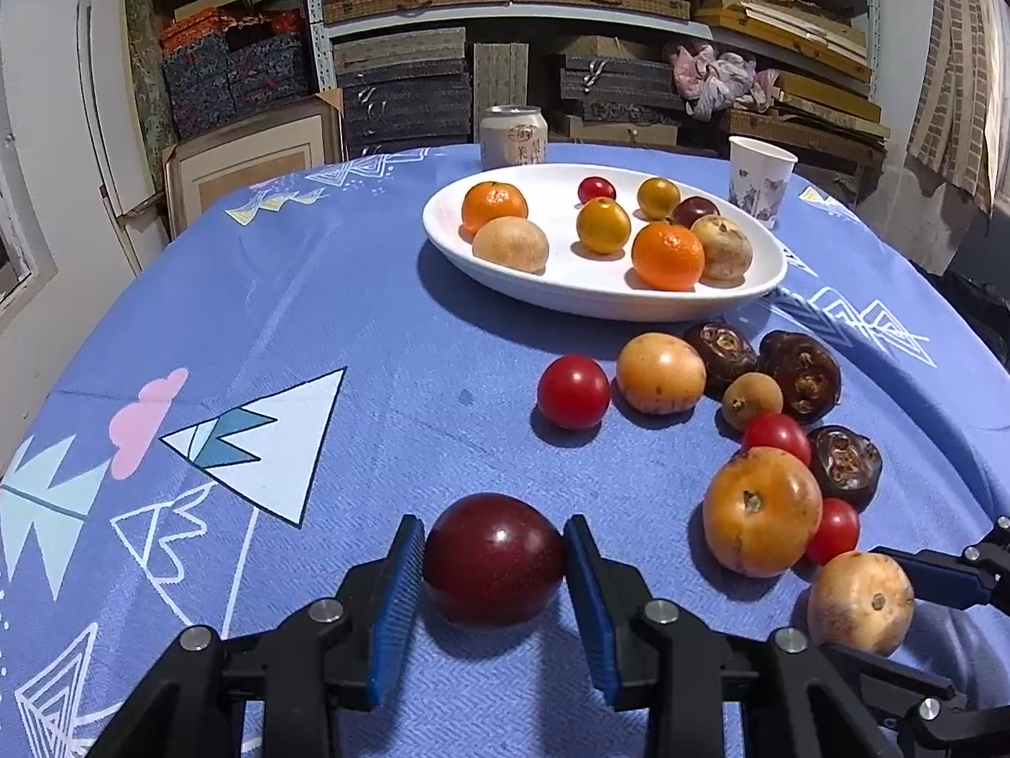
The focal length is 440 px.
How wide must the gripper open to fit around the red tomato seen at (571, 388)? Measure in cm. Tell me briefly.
The red tomato seen at (571, 388): about 2.9cm.
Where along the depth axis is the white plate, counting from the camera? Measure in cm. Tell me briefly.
35.6cm, roughly.
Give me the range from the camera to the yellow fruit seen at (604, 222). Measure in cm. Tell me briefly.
Its depth is about 26.2cm.
